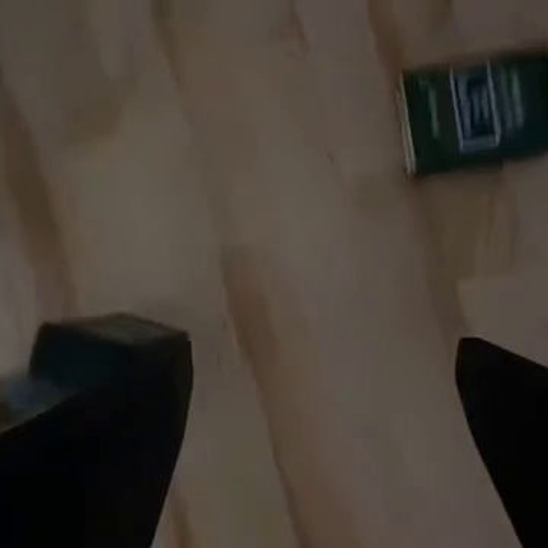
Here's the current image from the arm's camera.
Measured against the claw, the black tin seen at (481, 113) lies right.
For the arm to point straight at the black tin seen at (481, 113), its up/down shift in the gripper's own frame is 4.9 cm up.
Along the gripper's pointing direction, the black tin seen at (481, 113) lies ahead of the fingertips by 18.8 cm.
